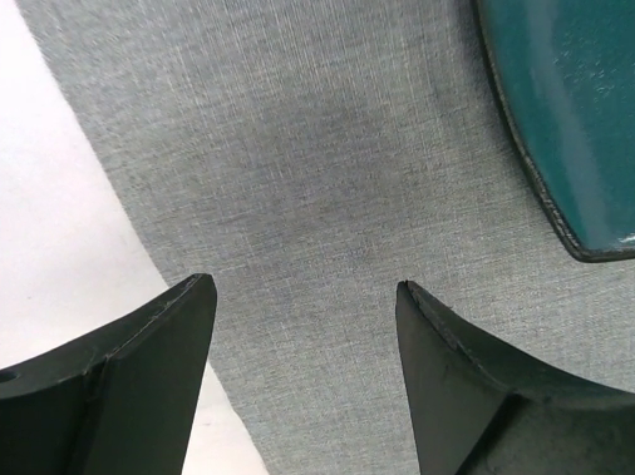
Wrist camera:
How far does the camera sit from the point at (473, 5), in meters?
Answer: Depth: 0.133 m.
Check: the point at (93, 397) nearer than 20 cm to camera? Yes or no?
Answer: yes
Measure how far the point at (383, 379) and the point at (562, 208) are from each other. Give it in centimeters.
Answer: roughly 10.6 cm
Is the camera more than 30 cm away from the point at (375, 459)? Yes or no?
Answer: no
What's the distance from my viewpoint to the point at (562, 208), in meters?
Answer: The point at (562, 208) sits about 0.156 m away.
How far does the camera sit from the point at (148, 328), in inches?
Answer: 4.0 in.
